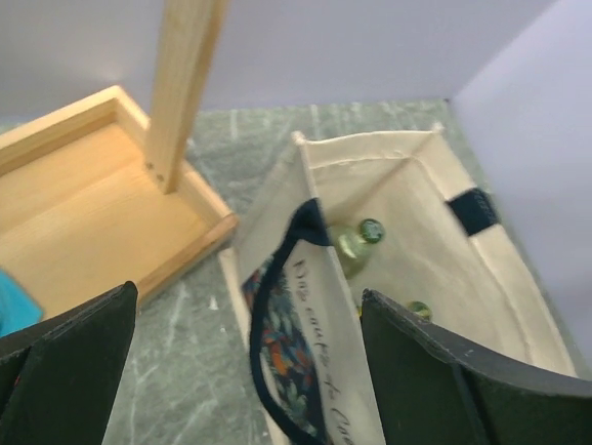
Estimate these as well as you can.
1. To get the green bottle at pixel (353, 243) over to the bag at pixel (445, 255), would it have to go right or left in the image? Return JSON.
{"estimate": "right"}
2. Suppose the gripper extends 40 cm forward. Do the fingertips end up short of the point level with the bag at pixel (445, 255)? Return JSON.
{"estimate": false}
